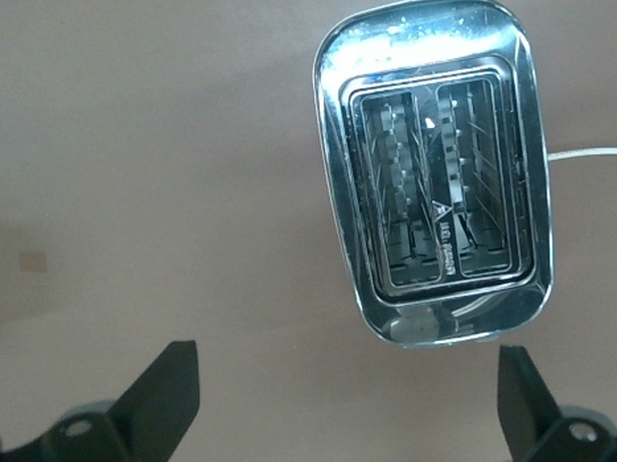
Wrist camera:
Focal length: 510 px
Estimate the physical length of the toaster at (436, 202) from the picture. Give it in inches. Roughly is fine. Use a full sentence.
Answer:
The estimate for the length of the toaster at (436, 202) is 10 in.
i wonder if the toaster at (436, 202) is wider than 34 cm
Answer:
no
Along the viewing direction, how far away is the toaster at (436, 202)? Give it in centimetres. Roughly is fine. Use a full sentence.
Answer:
Relative to the camera, the toaster at (436, 202) sits at a depth of 39 cm.
